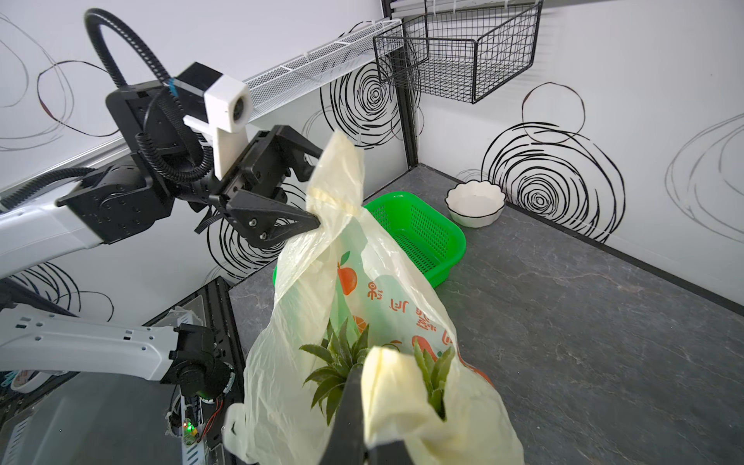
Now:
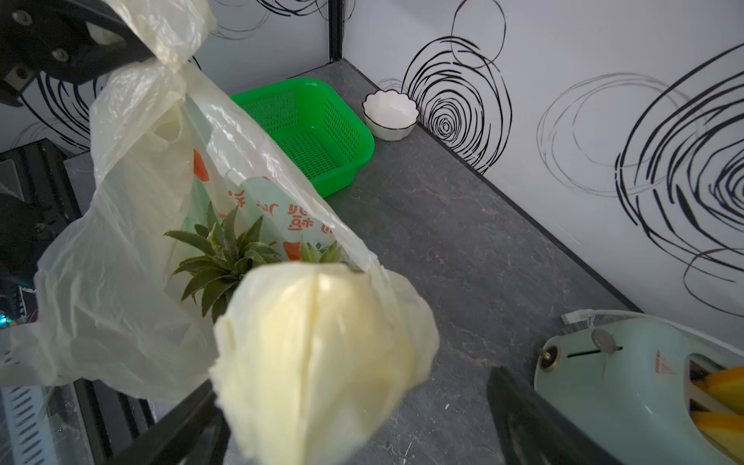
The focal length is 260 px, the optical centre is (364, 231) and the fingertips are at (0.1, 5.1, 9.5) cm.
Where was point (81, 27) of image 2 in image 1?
[274, 220]
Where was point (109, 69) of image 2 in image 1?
[287, 238]
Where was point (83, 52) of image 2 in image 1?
[272, 231]
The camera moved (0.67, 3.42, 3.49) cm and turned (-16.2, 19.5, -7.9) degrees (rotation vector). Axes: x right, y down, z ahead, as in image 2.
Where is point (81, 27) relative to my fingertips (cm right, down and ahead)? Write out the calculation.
Same point in image 1: (274, 220)
Lens distortion: small, but non-square pixels can throw off triangulation
Depth ≈ 16.3 cm
Right of the camera ≈ -17.8 cm
Down from the camera ≈ -12.0 cm
From the fingertips = (right, down, depth) - fingertips = (-17.8, -12.0, 16.3) - (0.1, 5.1, 9.5) = (-17.9, -17.1, 6.8) cm
If I closed now, would that point be between the fingertips? no
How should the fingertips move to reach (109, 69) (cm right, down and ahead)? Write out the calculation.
Same point in image 1: (287, 238)
Lens distortion: small, but non-square pixels can throw off triangulation
Depth ≈ 17.0 cm
Right of the camera ≈ -16.7 cm
Down from the camera ≈ -9.9 cm
From the fingertips = (right, down, depth) - fingertips = (-16.7, -9.9, 17.0) - (0.1, 5.1, 9.5) = (-16.8, -15.0, 7.5) cm
If I closed now, would that point be between the fingertips? no
